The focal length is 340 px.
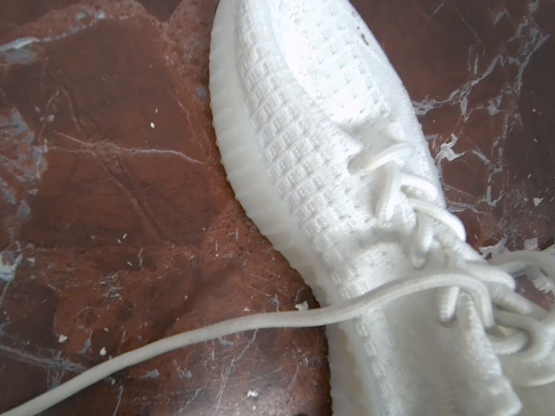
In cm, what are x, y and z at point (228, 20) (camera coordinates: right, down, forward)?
(-2.1, -6.8, 13.8)

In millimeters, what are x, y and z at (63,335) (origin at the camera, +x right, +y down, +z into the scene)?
(-80, 45, 112)

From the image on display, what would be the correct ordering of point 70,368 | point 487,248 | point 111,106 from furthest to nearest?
point 487,248
point 111,106
point 70,368

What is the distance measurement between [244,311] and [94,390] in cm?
6.6

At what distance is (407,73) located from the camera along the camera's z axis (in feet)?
0.69

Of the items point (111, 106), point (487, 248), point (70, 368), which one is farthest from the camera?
point (487, 248)

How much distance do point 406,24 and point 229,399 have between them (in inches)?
8.24

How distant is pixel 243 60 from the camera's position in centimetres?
13.2

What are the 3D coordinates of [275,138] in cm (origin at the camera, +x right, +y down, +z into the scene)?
(-0.2, -2.3, 12.9)

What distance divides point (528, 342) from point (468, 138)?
0.451ft

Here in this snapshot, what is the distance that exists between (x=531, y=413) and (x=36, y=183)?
0.19 m

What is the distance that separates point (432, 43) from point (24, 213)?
229mm

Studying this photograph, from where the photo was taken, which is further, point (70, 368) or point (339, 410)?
point (339, 410)

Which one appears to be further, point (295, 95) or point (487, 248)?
point (487, 248)

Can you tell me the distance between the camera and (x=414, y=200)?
12.8 cm

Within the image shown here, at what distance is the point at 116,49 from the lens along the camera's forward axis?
0.459 feet

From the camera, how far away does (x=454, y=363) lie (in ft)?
0.35

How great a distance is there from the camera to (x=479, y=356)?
0.10m

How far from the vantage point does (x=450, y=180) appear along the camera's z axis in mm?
211

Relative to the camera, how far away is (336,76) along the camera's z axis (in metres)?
0.15

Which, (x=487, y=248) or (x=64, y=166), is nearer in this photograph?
(x=64, y=166)

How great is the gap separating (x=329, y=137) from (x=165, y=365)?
0.336ft

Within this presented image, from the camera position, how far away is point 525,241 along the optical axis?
0.23 metres
